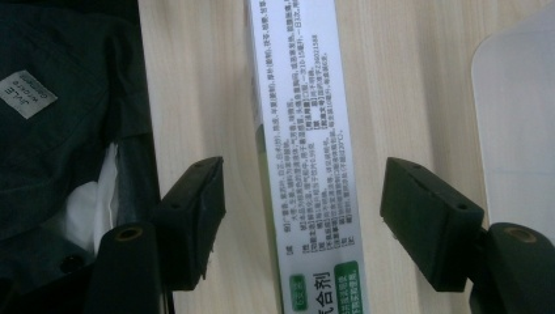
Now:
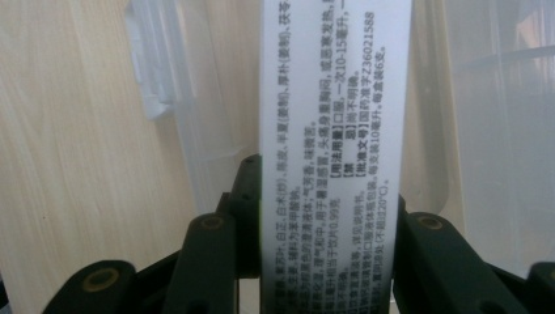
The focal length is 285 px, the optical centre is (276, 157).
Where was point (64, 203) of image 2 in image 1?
out of view
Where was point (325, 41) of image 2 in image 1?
moved
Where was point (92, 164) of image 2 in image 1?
out of view
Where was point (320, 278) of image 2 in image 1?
moved
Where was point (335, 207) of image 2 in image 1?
moved
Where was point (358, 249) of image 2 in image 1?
moved
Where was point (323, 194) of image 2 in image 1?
moved
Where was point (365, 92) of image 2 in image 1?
moved
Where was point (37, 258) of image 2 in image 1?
out of view
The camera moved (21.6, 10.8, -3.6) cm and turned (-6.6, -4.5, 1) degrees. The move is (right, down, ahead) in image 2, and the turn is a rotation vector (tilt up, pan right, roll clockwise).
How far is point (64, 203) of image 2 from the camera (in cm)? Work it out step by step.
Same point in image 1: out of view, so can't triangulate
Estimated depth ≈ 24.4 cm
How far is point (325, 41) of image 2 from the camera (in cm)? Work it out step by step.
Same point in image 1: it moved, so can't triangulate
Estimated depth ≈ 5.9 cm
